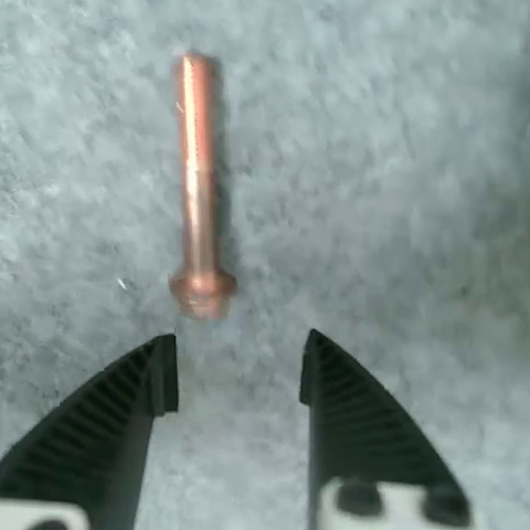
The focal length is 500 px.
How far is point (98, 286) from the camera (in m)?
0.170
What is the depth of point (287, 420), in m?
0.192
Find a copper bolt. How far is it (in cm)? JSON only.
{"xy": [197, 188], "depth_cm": 14.6}
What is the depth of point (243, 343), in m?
0.177
